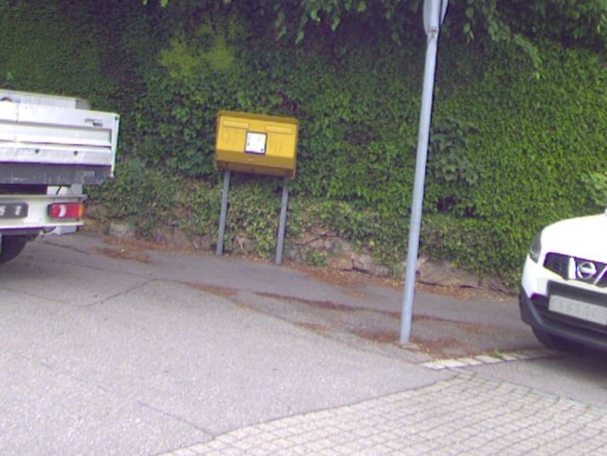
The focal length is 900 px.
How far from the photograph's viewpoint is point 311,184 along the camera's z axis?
973cm

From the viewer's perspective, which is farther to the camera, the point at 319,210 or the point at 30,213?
the point at 319,210

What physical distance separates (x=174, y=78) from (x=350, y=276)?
110 inches

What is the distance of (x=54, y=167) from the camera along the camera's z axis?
667 centimetres

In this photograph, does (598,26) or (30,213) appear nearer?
(30,213)

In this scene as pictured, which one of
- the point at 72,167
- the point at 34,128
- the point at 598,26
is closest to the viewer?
the point at 34,128

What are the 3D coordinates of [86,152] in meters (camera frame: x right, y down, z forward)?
(-1.67, -0.56, 6.89)

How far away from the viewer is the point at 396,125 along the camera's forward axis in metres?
9.56

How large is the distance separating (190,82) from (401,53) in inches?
89.4

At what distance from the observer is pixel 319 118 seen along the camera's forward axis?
31.5 ft

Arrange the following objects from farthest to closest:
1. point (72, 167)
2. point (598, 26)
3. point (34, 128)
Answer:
1. point (598, 26)
2. point (72, 167)
3. point (34, 128)

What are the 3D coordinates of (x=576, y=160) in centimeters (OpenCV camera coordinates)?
(293, -71, 968)

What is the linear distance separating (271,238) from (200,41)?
7.19 feet

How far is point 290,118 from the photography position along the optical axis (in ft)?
30.2

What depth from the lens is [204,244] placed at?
32.7ft

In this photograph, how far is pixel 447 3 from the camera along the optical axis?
6.86 m

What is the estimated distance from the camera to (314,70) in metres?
9.54

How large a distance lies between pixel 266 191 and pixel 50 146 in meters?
3.53

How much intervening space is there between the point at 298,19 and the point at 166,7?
56.3 inches

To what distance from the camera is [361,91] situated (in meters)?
9.49

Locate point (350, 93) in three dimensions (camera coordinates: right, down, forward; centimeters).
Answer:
(50, -138, 950)

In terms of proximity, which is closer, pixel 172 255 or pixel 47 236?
pixel 47 236

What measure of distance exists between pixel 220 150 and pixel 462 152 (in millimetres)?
2542
